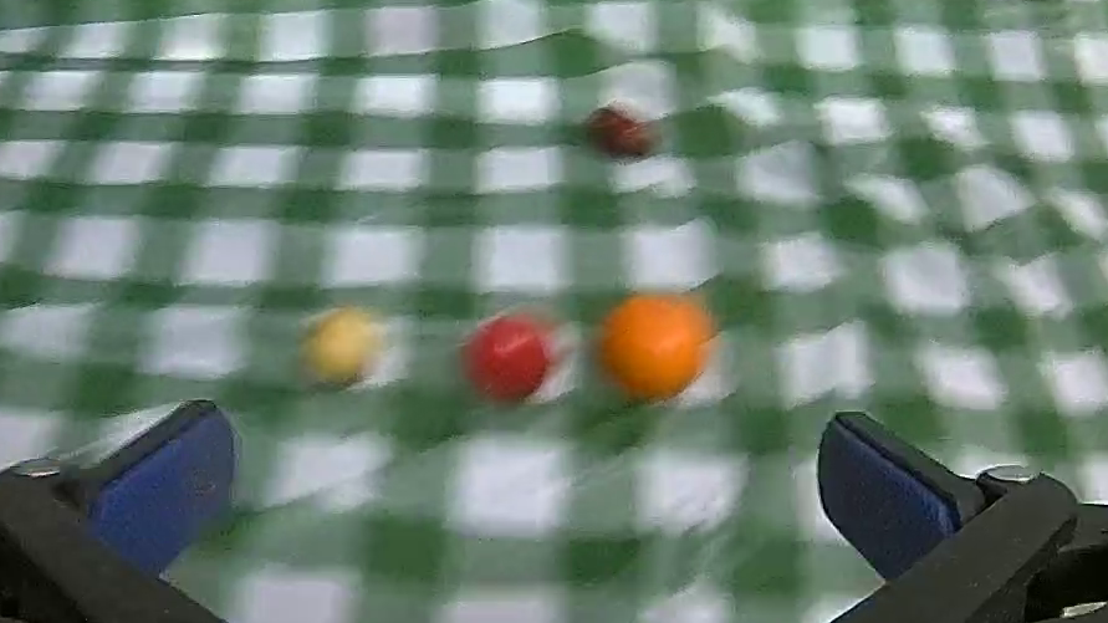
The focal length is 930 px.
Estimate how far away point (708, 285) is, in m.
0.36
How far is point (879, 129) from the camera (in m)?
0.45
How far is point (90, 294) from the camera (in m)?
0.34
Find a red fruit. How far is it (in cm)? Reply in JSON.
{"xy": [506, 355], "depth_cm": 30.6}
